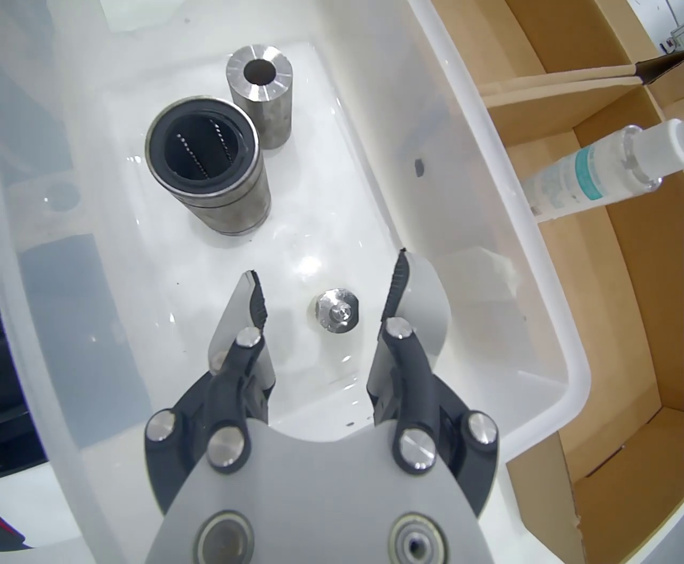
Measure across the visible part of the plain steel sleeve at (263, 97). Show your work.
Real size: about 3.5 cm
Edges: (232, 97), (292, 97)
Size in the image = 292 - 232 = 60 px
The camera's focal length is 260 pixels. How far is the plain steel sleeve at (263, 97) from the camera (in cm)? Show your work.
Distance from the camera = focal length * real size / size in the image = 260 * 3.5 / 60 = 15.2 cm
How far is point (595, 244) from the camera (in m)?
0.221
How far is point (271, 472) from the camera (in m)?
0.054
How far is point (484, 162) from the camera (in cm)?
10.7
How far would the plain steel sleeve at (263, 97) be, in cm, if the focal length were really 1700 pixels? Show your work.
Distance from the camera = focal length * real size / size in the image = 1700 * 3.5 / 60 = 99.2 cm
